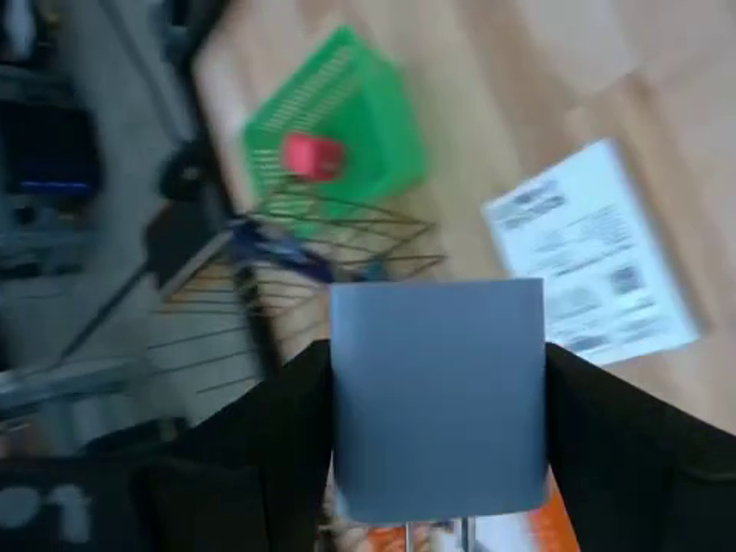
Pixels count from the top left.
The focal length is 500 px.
Input: I want to know how far the white printed card is from the camera. Report lengths in inches. No need to be exact. Digits only.
Output: 11
Input: Please check if the blue-grey block's width goes beyond 0.7 inches.
Output: yes
